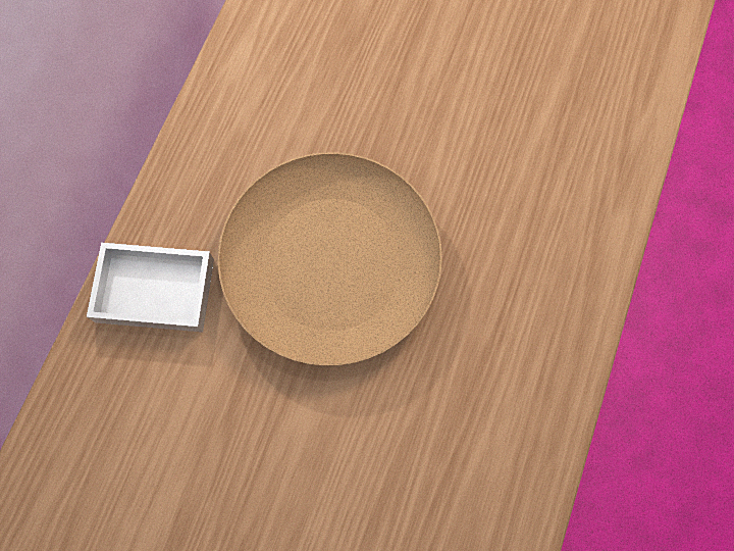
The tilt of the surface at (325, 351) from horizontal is 30 degrees.
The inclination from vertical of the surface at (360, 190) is 67 degrees.
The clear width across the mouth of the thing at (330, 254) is 24 cm.
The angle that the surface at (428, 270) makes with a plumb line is 53 degrees.
